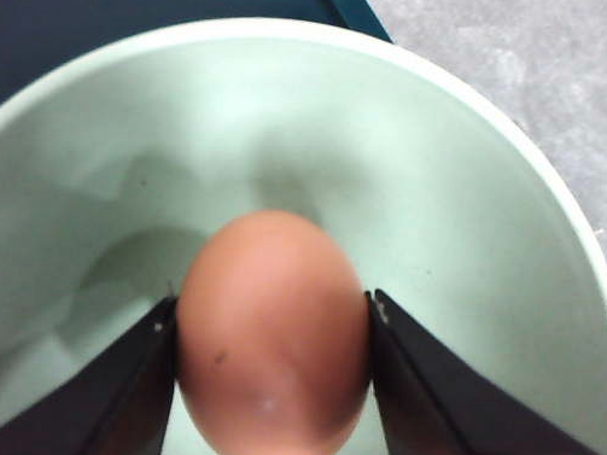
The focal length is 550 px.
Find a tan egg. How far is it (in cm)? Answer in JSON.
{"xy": [275, 327], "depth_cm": 10.3}
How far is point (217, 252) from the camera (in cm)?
11.5
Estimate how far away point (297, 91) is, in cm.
11.8
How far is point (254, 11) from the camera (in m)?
0.161
